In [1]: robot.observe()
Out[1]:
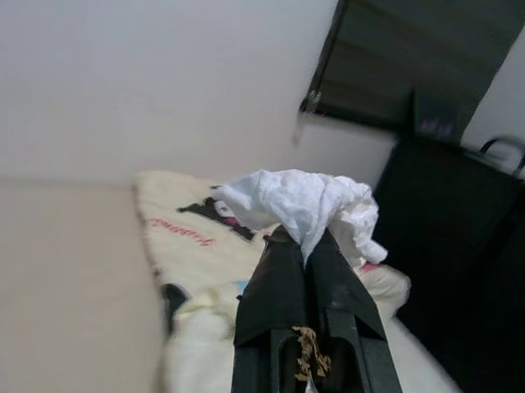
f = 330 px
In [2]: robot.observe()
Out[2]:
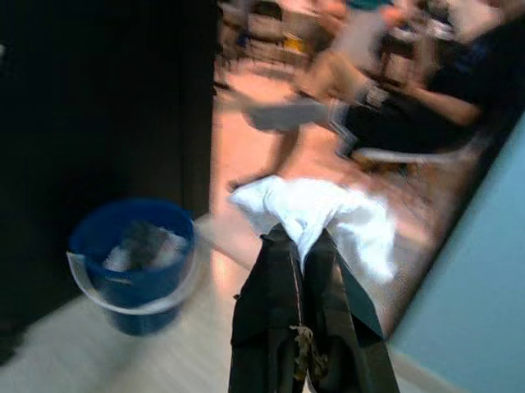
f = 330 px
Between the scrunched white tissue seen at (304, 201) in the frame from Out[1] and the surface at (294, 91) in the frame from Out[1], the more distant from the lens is the surface at (294, 91) in the frame from Out[1].
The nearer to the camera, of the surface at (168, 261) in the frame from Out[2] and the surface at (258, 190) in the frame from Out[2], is the surface at (258, 190) in the frame from Out[2].
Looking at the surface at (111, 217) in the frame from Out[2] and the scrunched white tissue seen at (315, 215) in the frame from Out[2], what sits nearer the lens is the scrunched white tissue seen at (315, 215) in the frame from Out[2].
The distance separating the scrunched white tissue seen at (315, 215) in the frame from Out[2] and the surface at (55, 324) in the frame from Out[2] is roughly 109.0 cm.
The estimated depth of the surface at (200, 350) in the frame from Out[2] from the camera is 93.5 cm.
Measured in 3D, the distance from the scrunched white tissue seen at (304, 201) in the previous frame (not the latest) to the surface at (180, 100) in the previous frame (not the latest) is 89.1 cm.
